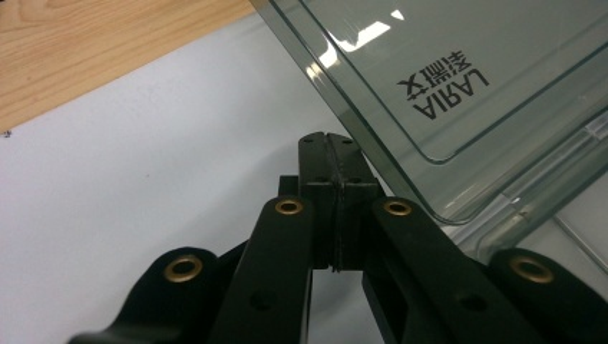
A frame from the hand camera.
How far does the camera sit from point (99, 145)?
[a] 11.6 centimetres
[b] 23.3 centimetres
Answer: a
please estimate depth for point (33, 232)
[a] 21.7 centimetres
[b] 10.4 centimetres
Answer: b
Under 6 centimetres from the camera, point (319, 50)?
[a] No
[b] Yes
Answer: a
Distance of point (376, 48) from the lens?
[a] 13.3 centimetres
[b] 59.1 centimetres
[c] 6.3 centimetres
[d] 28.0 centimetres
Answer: a
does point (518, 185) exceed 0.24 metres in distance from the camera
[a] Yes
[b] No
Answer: b
